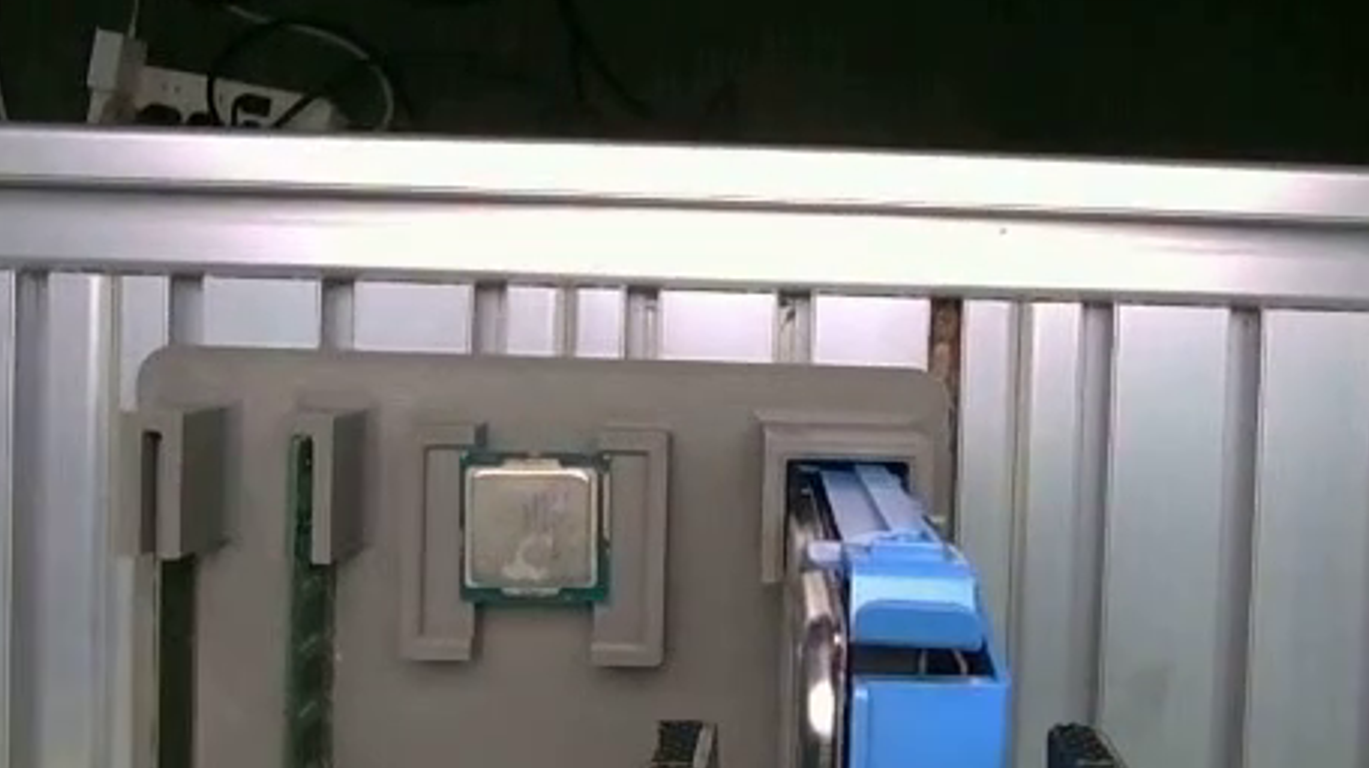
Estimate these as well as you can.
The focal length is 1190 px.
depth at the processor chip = 29.1cm
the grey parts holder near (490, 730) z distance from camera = 30.4cm
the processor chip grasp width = 3.4cm
